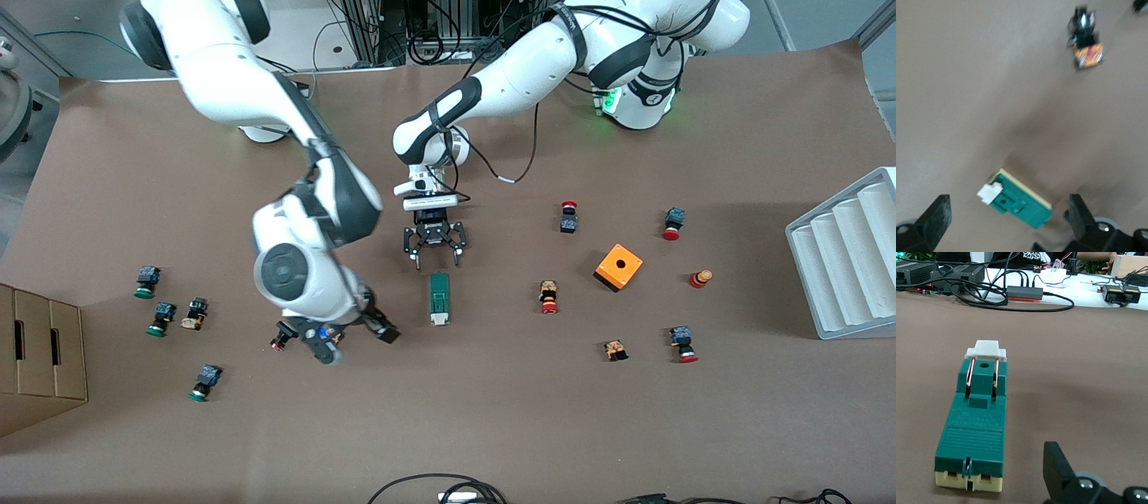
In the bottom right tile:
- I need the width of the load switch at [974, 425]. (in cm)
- 4.2 cm
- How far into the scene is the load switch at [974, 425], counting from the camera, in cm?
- 18.4 cm
